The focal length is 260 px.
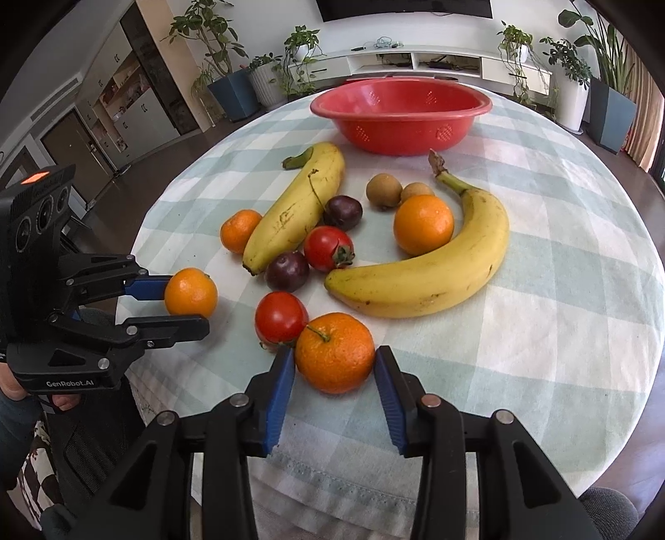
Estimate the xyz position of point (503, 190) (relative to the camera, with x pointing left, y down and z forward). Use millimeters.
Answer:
(-147, -84, 172)

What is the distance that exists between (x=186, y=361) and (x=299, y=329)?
0.318 ft

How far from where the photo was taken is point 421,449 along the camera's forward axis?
0.060 m

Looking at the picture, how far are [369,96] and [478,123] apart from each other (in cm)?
15.1

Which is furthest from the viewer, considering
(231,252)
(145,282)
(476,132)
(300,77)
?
(300,77)

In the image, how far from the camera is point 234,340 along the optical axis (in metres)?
0.158

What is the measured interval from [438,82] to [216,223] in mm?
327

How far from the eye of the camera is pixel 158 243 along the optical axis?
0.257 metres

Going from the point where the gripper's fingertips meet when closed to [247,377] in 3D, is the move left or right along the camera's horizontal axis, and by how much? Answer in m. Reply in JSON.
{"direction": "left", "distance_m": 0.052}

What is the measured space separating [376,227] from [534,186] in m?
0.164

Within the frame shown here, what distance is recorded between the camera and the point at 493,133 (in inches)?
8.94

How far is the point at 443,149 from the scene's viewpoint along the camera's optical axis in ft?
0.660

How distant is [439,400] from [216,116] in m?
3.396

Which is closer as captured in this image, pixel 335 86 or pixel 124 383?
pixel 124 383

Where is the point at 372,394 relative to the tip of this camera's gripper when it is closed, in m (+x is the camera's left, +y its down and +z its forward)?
(-0.019, 0.017, -0.009)

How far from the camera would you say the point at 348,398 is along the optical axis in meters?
0.122

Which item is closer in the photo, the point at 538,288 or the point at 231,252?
the point at 538,288

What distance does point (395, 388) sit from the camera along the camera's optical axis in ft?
0.265

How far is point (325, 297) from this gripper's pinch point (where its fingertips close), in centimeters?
4.4

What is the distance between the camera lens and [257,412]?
2.76 inches

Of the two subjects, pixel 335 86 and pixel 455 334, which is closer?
pixel 455 334

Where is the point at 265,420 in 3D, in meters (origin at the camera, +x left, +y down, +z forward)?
(0.020, 0.040, 0.067)

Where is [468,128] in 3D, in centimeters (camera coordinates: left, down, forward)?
(-12.6, -15.0, 17.9)

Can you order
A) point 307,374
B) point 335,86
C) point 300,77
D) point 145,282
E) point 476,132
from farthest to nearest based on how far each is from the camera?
point 335,86, point 300,77, point 476,132, point 145,282, point 307,374

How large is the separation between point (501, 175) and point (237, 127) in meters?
2.571

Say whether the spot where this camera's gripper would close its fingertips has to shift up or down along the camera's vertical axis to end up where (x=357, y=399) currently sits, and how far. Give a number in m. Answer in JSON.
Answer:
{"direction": "down", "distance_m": 0.020}

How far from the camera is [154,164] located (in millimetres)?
2404
